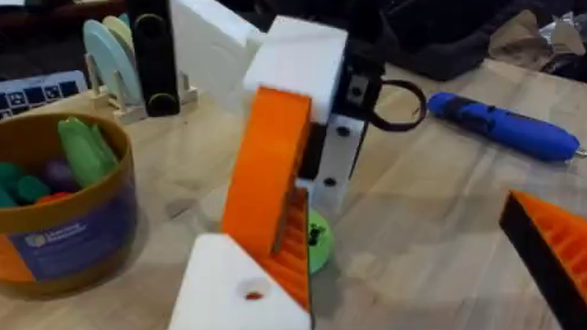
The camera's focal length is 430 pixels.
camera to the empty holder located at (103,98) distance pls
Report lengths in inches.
24.2 in
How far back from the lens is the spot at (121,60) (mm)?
539 mm
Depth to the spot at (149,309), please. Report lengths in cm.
33.5 cm
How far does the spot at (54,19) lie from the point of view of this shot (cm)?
133.2 cm
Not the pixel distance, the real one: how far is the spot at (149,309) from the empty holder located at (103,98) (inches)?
14.9 in
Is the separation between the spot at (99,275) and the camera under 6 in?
no
